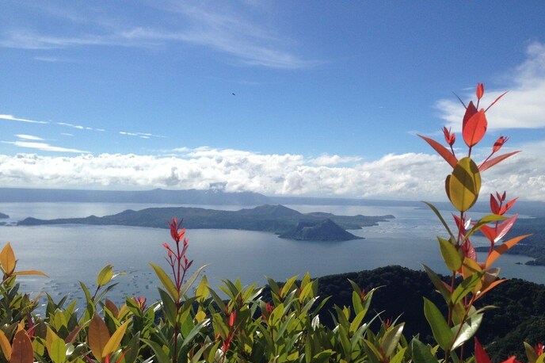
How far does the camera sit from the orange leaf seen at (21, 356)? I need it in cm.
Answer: About 56.8 centimeters.
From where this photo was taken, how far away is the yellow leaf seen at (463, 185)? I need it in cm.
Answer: About 44.1 centimeters.
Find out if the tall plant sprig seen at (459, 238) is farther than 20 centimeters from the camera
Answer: Yes.
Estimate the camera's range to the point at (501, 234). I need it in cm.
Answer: About 48.5 centimeters.
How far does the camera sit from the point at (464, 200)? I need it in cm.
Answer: About 44.1 centimeters.
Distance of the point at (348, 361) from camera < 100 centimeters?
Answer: Yes.
